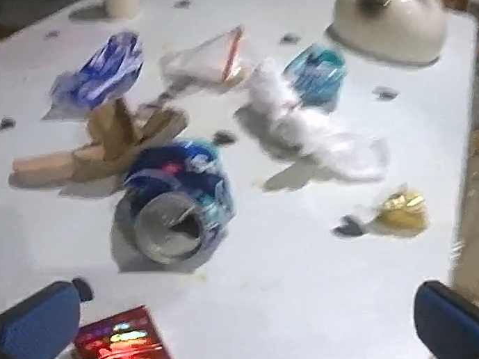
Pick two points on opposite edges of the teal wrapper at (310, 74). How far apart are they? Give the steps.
Physical span ≈ 6.7 cm
Opposite edges: (285, 67), (343, 83)
Apparent span = √((343 − 285)² + (83 − 67)²) = 60 px
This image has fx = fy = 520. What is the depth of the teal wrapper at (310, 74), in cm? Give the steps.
Depth = focal length × physical span / apparent span = 520 × 6.7 / 60 = 58.1 cm
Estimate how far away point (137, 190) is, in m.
0.387
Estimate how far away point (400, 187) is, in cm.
44.7
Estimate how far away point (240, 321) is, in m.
0.343
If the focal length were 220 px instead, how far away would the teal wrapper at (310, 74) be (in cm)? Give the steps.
Depth = focal length × physical span / apparent span = 220 × 6.7 / 60 = 24.6 cm
